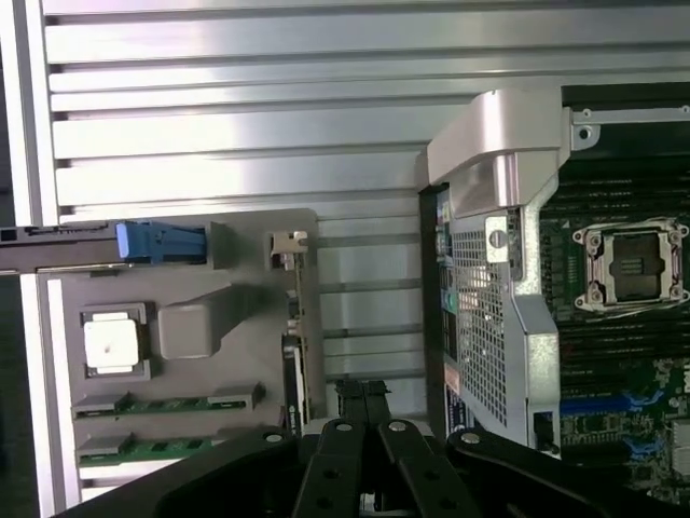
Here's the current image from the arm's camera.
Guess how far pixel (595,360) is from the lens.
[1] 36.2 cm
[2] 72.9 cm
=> [1] 36.2 cm
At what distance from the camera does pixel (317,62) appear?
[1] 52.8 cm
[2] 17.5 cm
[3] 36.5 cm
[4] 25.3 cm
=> [3] 36.5 cm
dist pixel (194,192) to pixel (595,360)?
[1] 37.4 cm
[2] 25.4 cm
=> [1] 37.4 cm
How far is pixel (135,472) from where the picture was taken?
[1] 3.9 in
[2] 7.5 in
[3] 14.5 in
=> [3] 14.5 in
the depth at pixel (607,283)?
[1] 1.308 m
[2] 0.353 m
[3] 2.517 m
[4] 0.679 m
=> [2] 0.353 m
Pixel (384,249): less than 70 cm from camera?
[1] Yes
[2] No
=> [1] Yes
